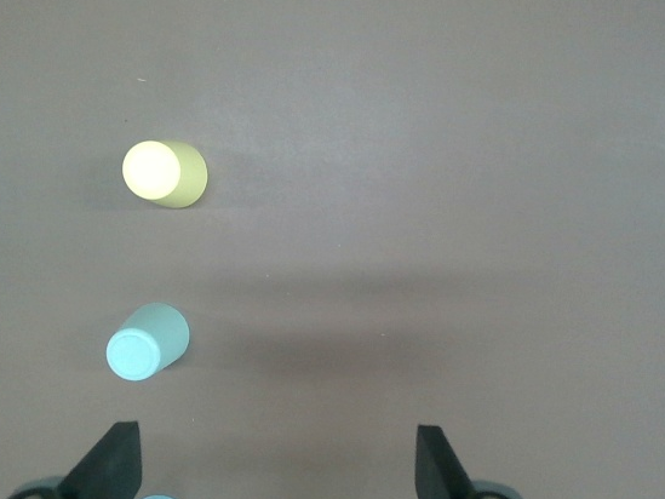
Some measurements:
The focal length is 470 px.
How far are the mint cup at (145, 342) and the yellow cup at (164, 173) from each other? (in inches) About 6.7 inches
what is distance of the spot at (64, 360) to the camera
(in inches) About 21.6 inches
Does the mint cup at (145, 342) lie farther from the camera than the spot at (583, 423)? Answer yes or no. No
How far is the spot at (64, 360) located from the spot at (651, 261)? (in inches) About 28.1 inches
